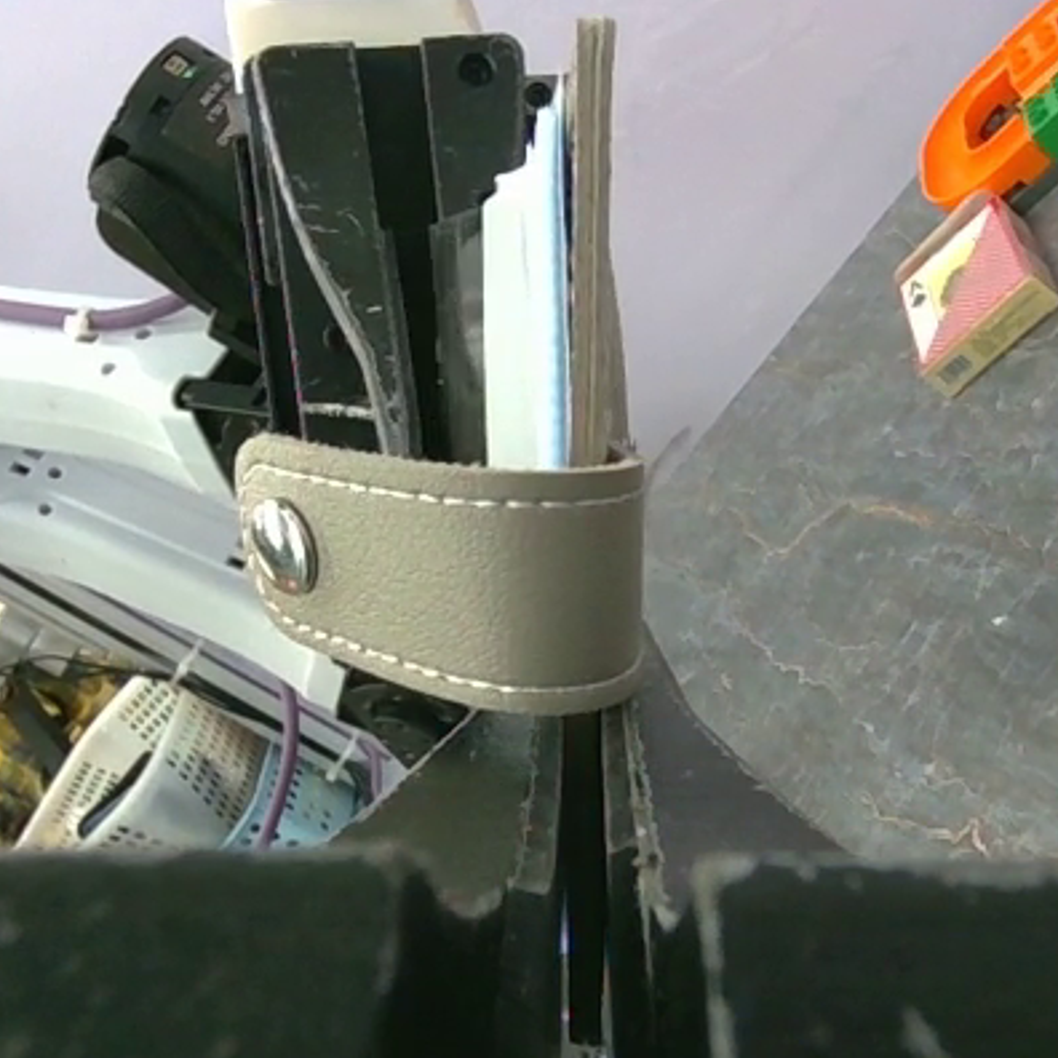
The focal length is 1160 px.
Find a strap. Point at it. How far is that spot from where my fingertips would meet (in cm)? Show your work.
Where the fingertips would meet: at (588, 639), depth ≈ 15.0 cm
Strap: at (452, 573), depth ≈ 9.9 cm
Ahead = object depth - fingertip depth = 9.9 - 15.0 = -5.1 cm
Right of the fingertips ≈ -1.1 cm
Down from the fingertips ≈ -1.1 cm
Total distance = √(ahead² + right² + down²) = √((-5.1)² + (-1.1)² + (-1.1)²) = 5.3 cm
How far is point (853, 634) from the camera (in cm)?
48.5
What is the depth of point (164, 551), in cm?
51.4
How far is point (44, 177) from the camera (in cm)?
73.7
